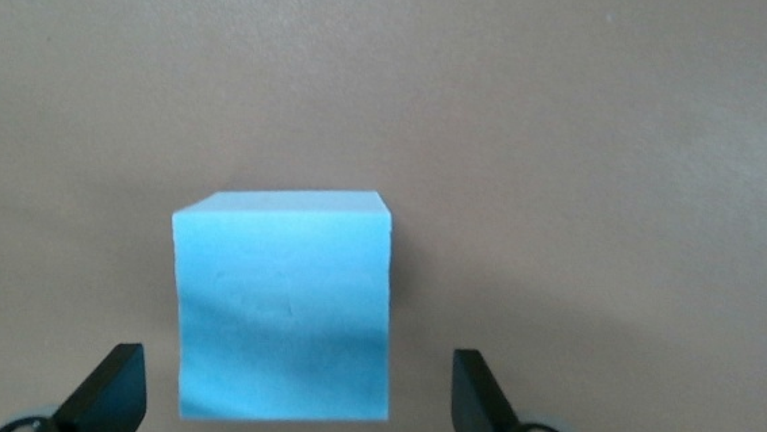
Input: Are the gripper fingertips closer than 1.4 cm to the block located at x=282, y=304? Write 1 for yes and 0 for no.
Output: 0
